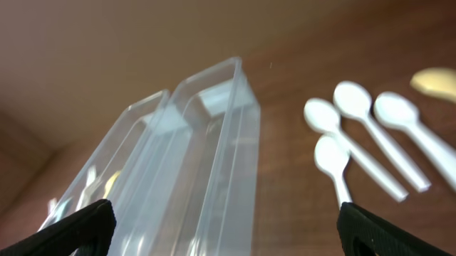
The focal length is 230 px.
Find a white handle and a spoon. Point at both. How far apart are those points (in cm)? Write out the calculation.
White handle: pixel (400, 158), depth ≈ 22.9 cm
Spoon: pixel (352, 97), depth ≈ 30.6 cm
Gap across the image ≈ 7.2 cm
Depth gap = 30.6 - 22.9 = 7.7 cm
Distance = √(gap across the image² + depth gap²) = √(7.2² + 7.7²) = 10.5 cm
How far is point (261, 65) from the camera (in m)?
0.52
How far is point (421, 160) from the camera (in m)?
0.22
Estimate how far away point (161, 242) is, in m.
0.32
